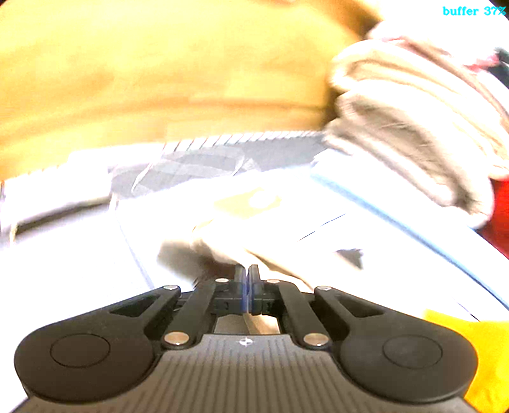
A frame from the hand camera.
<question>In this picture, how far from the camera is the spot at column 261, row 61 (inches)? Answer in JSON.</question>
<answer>{"result_in": 20.1}</answer>
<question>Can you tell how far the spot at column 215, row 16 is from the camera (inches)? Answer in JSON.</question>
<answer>{"result_in": 14.8}</answer>
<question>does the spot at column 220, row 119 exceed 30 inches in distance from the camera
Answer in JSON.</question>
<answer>{"result": false}</answer>
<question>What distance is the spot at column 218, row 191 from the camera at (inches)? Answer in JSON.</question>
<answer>{"result_in": 15.3}</answer>
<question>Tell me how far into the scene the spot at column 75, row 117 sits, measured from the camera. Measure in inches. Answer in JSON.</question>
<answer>{"result_in": 13.7}</answer>
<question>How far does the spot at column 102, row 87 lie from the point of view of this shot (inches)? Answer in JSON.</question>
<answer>{"result_in": 13.9}</answer>
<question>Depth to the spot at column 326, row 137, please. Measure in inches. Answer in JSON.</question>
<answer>{"result_in": 27.7}</answer>
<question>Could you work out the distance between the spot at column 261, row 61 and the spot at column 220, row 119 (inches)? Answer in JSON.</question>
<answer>{"result_in": 7.3}</answer>
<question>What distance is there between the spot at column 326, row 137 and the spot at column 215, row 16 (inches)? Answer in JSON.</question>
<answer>{"result_in": 19.4}</answer>
